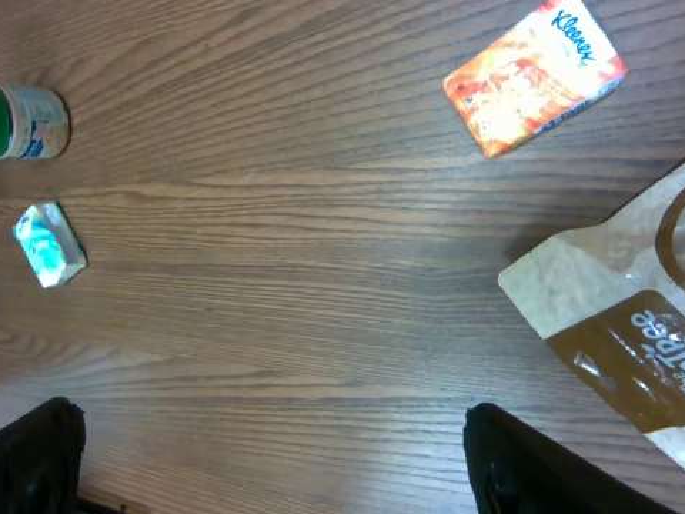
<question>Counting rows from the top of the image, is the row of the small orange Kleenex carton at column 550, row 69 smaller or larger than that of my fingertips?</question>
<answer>Smaller</answer>
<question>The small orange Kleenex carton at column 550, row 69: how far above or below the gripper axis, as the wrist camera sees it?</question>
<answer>Up by 60 mm</answer>
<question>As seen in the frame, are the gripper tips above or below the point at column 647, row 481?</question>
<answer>Above</answer>
